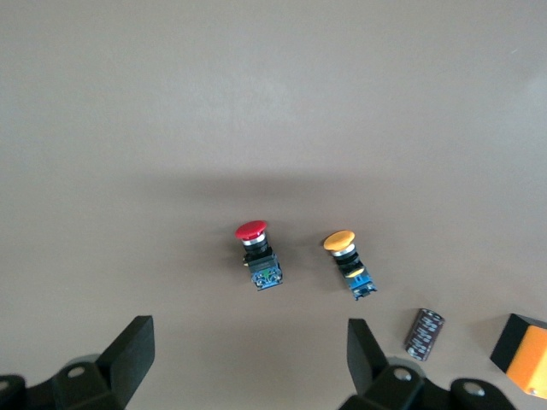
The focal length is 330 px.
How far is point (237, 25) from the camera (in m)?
0.364
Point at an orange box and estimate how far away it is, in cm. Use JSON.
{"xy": [523, 352], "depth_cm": 42.1}
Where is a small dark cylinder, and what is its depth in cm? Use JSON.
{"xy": [424, 334], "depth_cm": 42.4}
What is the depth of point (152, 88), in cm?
37.2
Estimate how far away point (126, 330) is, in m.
0.135
